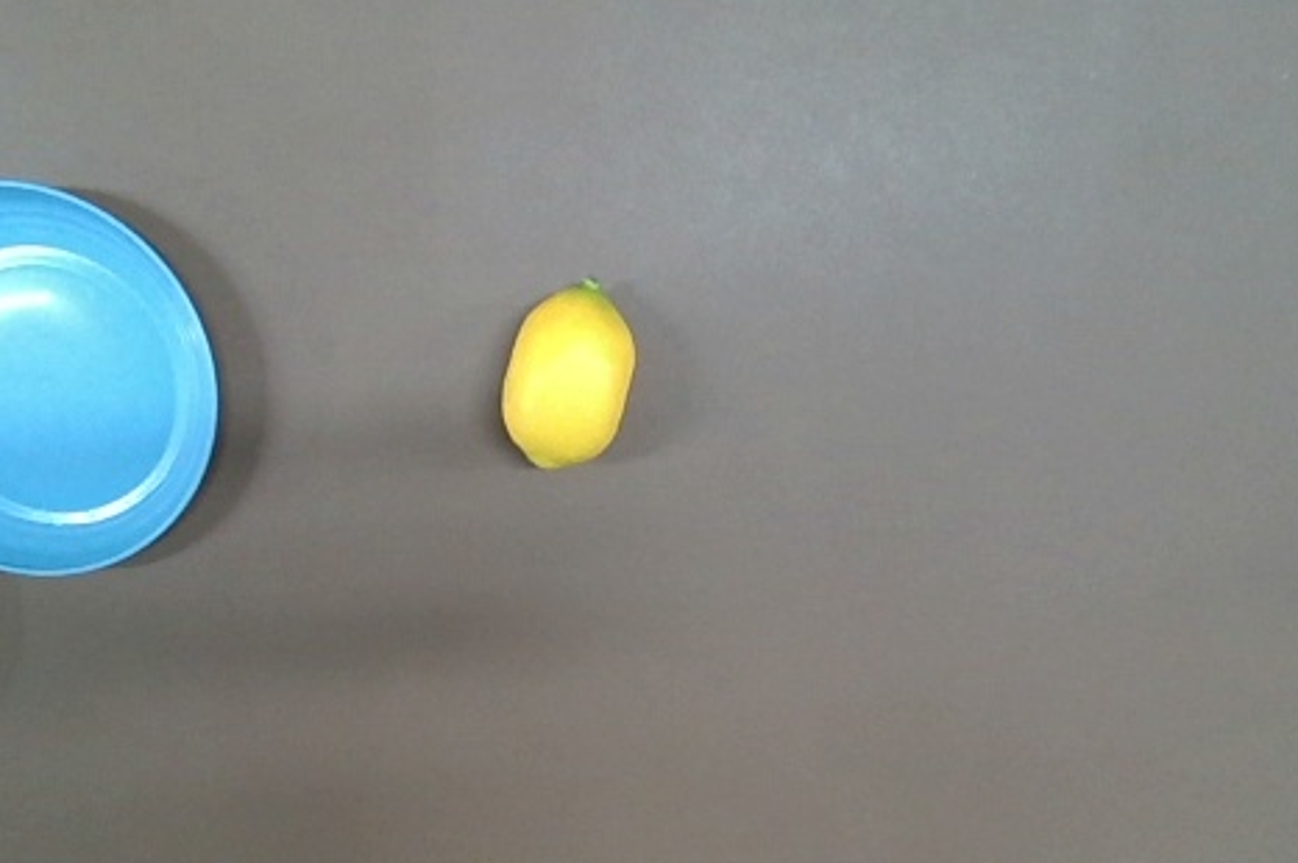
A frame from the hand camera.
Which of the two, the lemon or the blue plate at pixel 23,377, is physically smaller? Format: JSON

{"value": "lemon"}

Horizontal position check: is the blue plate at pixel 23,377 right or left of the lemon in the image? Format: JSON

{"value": "left"}

